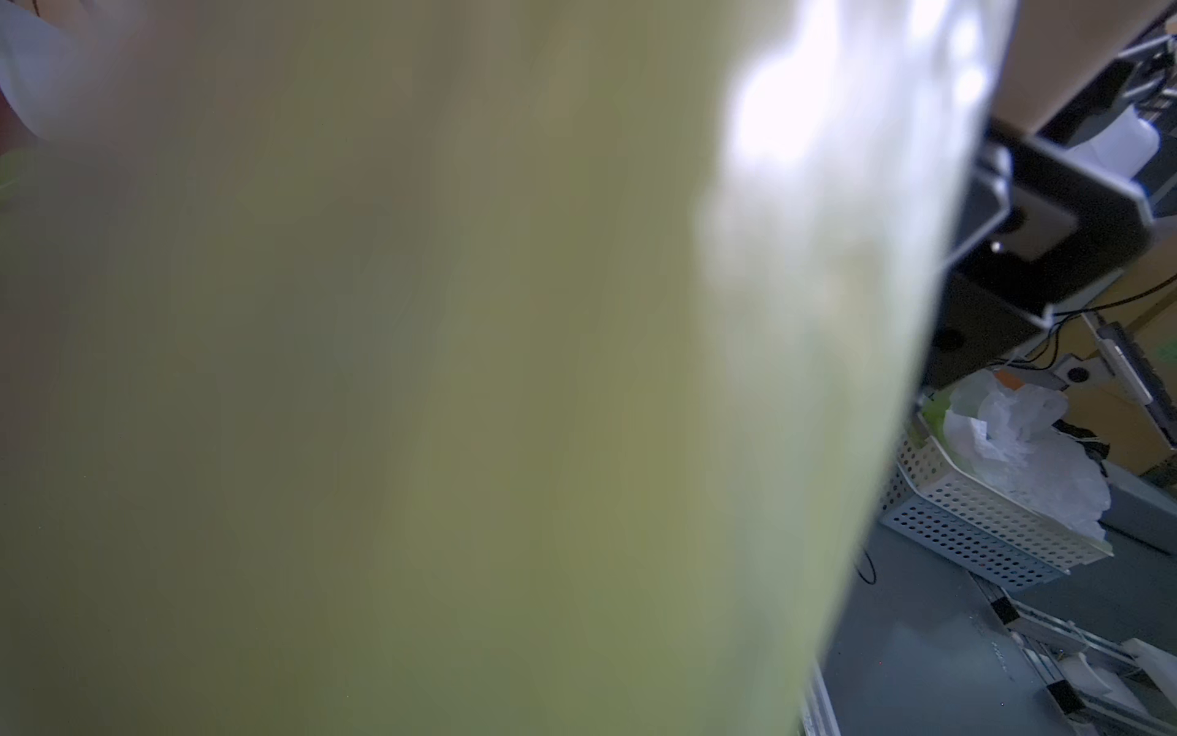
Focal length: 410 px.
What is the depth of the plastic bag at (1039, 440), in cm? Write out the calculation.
Actual size ≈ 16.9 cm
Edges: (1011, 497), (1063, 395)
Apparent size = sqrt((1063 - 1011)^2 + (497 - 395)^2) = 114 px
Distance from the camera = focal length * actual size / apparent size = 410 * 16.9 / 114 = 60.8 cm
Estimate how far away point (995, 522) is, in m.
0.63
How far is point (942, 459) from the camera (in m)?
0.63
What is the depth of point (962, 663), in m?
0.53
